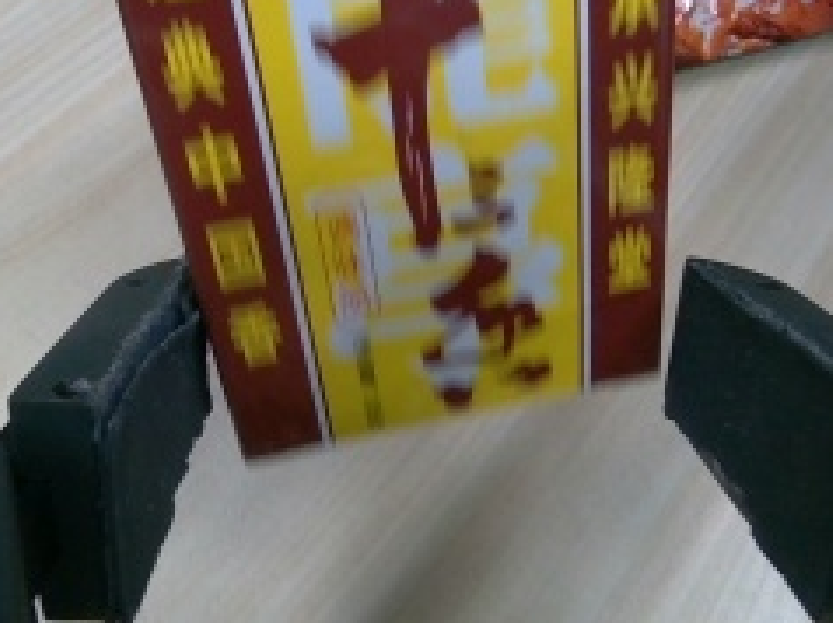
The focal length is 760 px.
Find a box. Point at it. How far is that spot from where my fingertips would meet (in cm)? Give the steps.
Where the fingertips would meet: pixel (439, 313), depth ≈ 11.4 cm
Box: pixel (397, 1), depth ≈ 7.1 cm
Ahead = object depth − fingertip depth = 7.1 − 11.4 = -4.3 cm
Right of the fingertips ≈ -0.7 cm
Down from the fingertips ≈ -3.2 cm
Total distance = √(ahead² + right² + down²) = √((-4.3)² + (-0.7)² + (-3.2)²) = 5.4 cm
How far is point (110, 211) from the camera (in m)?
0.20
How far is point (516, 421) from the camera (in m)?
0.16
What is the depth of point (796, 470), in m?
0.07
